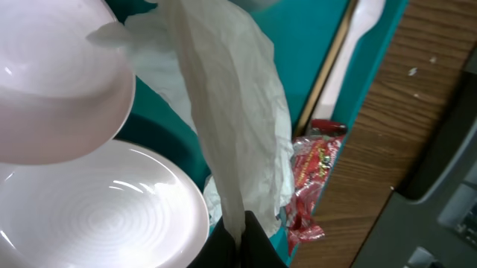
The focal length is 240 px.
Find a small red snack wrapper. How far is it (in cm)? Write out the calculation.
Pixel: (317, 147)
Edge pixels: (296, 245), (324, 119)
Apparent size = √((324 − 296)² + (245 − 119)²) = 129 px
Physical size ≈ 12.8 cm
Depth = focal length × physical size ÷ apparent size = 240 × 12.8 ÷ 129 = 23.8 cm
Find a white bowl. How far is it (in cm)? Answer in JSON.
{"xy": [68, 82], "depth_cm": 17.0}
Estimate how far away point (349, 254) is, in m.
0.34
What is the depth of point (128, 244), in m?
0.24
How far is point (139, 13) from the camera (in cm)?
16.5
